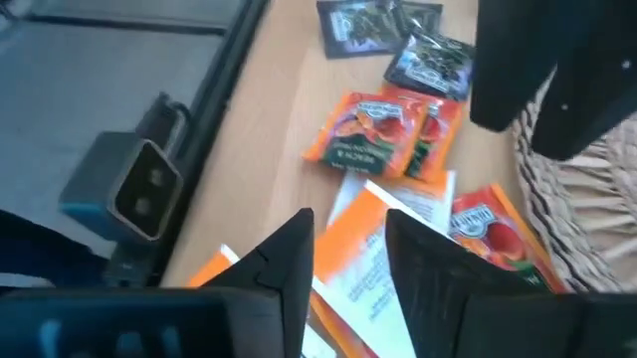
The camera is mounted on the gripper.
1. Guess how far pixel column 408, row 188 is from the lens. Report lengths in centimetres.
19.4
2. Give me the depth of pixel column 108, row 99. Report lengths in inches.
53.6
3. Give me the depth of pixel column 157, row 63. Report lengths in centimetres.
148.2
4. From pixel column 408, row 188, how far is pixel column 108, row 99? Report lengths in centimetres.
153.9
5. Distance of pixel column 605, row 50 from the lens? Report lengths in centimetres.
8.6
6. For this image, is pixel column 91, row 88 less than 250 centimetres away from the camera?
yes
